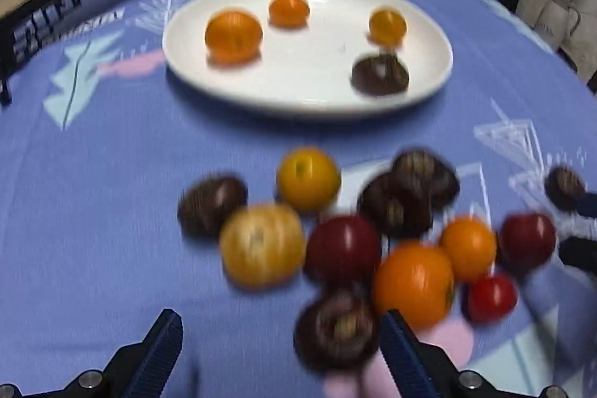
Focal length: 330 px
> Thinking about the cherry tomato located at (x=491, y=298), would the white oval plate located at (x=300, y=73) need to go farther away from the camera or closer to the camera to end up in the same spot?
closer
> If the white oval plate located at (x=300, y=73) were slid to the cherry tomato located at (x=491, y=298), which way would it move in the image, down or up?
down
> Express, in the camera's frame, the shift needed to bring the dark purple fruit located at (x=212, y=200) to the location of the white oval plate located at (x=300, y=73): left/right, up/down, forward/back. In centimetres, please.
right 5.1 / up 11.1 / forward 7.7
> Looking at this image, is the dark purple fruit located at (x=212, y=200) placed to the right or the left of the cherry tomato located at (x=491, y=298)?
left
